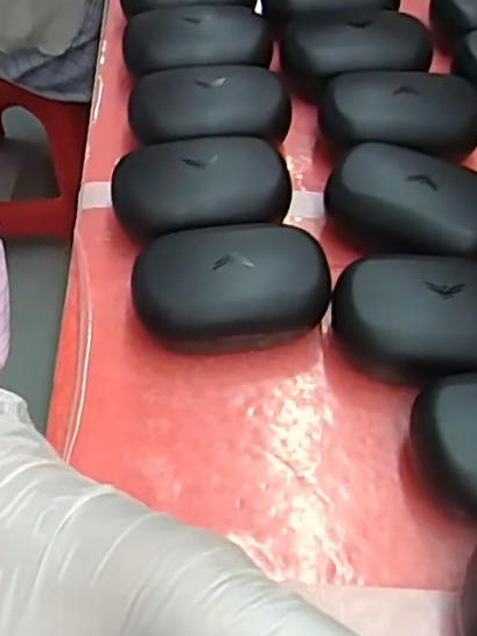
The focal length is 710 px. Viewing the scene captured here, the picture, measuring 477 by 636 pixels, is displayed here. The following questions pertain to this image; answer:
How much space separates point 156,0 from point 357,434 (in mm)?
296

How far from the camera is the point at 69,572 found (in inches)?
6.25

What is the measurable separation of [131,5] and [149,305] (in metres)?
0.245

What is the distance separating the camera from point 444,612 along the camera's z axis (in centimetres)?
25.6

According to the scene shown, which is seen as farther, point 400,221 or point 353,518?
point 400,221

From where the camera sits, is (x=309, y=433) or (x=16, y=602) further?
(x=309, y=433)

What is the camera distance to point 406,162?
346 mm

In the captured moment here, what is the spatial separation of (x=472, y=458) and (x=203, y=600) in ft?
0.463

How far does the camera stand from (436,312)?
29.9 cm

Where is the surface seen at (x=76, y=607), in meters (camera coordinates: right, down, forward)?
(-0.036, 0.064, 0.155)

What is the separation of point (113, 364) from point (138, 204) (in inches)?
3.08

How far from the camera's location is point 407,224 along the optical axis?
0.331 m

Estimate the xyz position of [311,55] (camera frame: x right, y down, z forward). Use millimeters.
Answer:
(41, -149, 408)

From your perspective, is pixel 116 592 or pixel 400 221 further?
pixel 400 221

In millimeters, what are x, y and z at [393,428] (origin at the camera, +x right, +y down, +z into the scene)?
(65, 47, 300)

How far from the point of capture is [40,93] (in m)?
1.051

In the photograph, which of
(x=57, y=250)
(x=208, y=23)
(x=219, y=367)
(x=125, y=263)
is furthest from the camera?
(x=57, y=250)

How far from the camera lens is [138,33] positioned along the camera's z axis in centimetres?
42.3

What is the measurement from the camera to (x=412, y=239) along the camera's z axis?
333 mm

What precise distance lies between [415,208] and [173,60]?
0.552 feet

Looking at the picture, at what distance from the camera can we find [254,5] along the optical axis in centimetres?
43.5

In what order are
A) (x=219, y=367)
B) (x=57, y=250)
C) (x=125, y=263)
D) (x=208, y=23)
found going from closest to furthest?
(x=219, y=367), (x=125, y=263), (x=208, y=23), (x=57, y=250)

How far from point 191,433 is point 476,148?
0.234m
